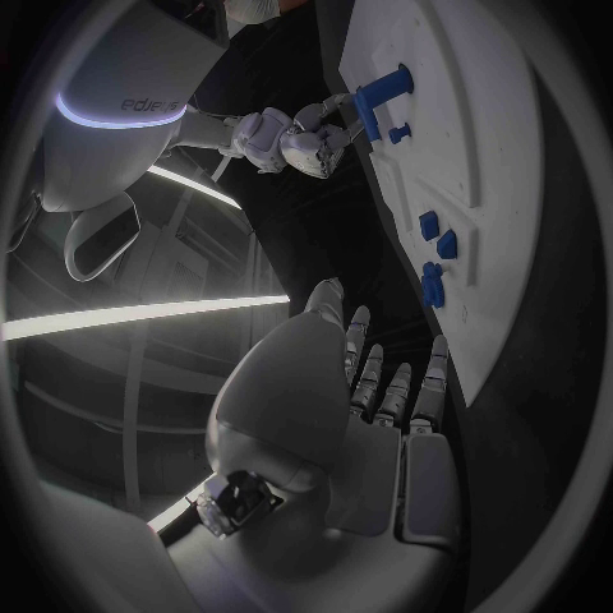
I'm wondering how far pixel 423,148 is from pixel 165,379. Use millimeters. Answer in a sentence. As the crow flies, pixel 165,379 to pixel 423,148 is 2007mm.
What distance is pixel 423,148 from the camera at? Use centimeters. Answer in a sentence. From where the picture was taken, pixel 423,148 is about 10.7cm away.
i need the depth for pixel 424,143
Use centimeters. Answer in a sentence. Seen from the camera, pixel 424,143 lies at a depth of 10.0cm.
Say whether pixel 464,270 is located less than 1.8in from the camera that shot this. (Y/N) N
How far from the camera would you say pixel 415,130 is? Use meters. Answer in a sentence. Seen from the camera, pixel 415,130 lies at a depth of 0.104m.
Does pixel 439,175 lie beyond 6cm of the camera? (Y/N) Y
